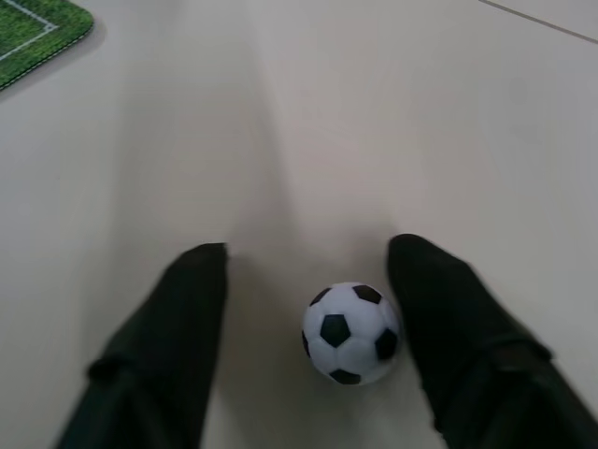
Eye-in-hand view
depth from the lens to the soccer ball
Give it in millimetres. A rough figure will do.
78 millimeters
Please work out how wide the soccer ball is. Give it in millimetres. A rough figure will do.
22 millimeters
